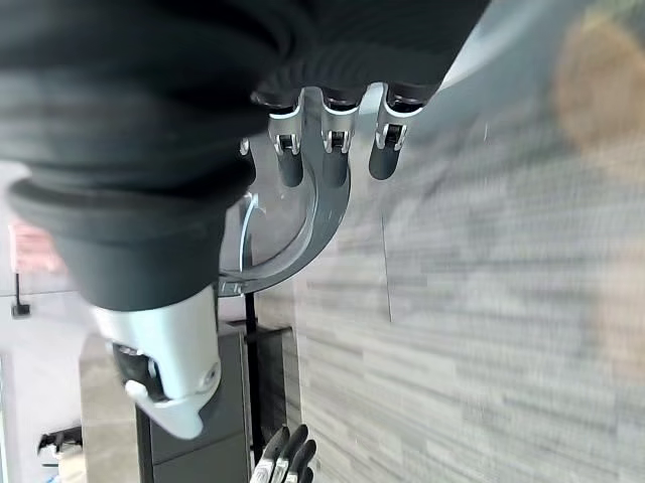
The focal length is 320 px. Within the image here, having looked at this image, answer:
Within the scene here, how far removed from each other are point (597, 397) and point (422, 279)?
36.3 cm

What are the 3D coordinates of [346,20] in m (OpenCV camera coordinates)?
(0.007, -0.045, 0.060)

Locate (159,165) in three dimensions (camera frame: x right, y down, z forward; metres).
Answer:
(-0.025, -0.016, 0.054)

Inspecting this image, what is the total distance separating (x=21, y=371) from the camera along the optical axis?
144.3cm

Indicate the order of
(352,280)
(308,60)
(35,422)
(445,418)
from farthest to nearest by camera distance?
(35,422), (352,280), (445,418), (308,60)

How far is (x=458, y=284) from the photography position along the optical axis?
2.259ft

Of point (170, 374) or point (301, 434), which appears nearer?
point (170, 374)

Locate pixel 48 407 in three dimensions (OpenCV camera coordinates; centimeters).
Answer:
(-120.1, 69.8, 147.4)

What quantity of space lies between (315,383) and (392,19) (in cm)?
119.9

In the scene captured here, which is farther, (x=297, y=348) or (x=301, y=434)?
(x=297, y=348)

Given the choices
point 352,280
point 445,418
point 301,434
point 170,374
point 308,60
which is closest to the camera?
point 308,60

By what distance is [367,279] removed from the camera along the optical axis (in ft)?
3.04

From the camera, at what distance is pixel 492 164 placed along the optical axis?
62.2 cm

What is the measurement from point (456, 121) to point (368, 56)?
65.3 cm

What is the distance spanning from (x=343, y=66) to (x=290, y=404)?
138.3cm

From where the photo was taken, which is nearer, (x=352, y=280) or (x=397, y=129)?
(x=397, y=129)

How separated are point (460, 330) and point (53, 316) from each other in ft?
5.68

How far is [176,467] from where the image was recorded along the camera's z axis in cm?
100.8

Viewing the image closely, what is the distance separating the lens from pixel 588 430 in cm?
50.9

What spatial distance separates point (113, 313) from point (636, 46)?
1.847ft

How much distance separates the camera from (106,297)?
3.27 inches

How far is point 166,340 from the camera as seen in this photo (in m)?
0.11

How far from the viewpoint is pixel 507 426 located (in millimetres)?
615
